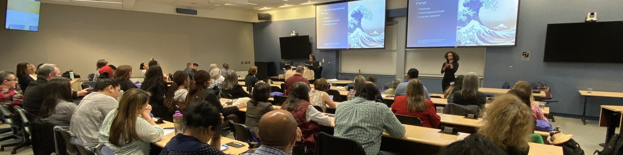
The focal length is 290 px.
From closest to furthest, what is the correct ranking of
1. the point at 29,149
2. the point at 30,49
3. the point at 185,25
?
the point at 29,149, the point at 30,49, the point at 185,25

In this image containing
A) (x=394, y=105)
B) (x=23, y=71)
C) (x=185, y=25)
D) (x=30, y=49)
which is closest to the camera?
(x=394, y=105)

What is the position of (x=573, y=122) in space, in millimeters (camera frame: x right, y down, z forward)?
(5197, 900, 5793)

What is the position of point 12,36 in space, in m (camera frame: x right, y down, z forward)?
(-7.05, -0.97, 6.88)

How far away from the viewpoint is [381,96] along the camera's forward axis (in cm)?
396

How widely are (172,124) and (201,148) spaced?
66.8 inches

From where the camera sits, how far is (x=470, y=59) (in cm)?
751

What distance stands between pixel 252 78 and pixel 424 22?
4596 millimetres

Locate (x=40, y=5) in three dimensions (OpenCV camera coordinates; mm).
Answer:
(-6145, -1626, 6629)

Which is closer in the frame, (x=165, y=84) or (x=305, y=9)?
(x=165, y=84)

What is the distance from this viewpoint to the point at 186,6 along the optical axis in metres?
9.16

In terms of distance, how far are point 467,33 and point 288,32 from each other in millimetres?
5800

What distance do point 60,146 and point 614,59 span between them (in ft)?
29.1

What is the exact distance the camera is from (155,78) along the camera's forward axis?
13.2 ft

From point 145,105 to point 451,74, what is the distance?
6025 mm

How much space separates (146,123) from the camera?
225 cm

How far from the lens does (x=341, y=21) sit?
29.7ft

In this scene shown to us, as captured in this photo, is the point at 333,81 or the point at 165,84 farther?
the point at 333,81

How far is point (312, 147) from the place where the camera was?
10.0ft

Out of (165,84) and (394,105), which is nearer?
(394,105)

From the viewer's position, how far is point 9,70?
6.87m

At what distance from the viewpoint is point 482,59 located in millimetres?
7320

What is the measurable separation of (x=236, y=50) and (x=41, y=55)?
5.75 m
